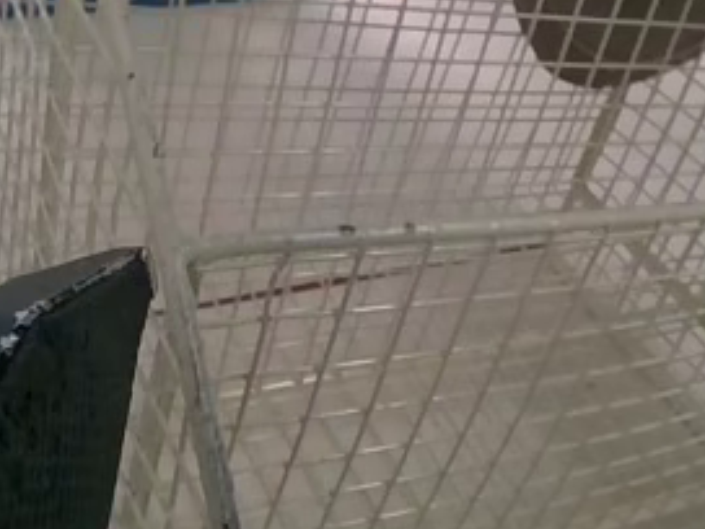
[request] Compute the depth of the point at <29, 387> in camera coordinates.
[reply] 7.4 centimeters.
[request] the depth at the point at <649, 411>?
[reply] 34.6 centimeters.
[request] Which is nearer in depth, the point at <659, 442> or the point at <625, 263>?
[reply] The point at <659, 442>.
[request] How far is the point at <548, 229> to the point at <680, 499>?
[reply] 18.3 centimeters.
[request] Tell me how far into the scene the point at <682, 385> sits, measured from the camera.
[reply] 35.3 centimeters.
